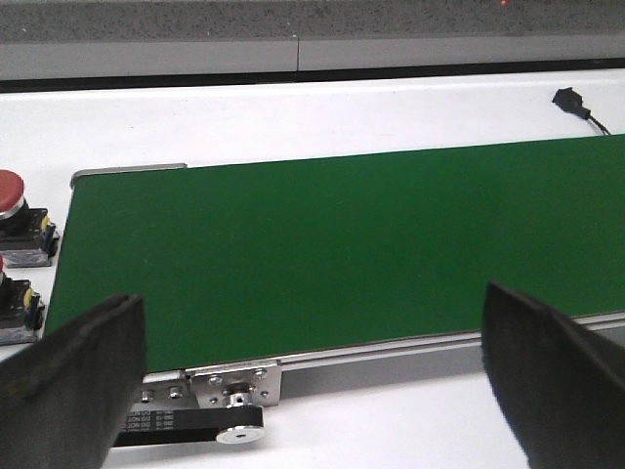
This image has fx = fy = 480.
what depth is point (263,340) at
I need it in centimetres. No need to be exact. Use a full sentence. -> The camera sees point (263,340) at a depth of 27 centimetres.
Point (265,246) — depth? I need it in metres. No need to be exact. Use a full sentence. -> From the lens, point (265,246) is about 0.31 metres away.
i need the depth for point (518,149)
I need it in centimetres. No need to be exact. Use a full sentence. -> Point (518,149) appears at a camera distance of 38 centimetres.
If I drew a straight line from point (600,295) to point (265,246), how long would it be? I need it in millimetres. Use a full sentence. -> Measured point to point, point (600,295) and point (265,246) are 211 millimetres apart.
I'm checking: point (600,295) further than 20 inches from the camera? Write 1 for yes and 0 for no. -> 0
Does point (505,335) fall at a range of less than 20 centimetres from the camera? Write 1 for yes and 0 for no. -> 1
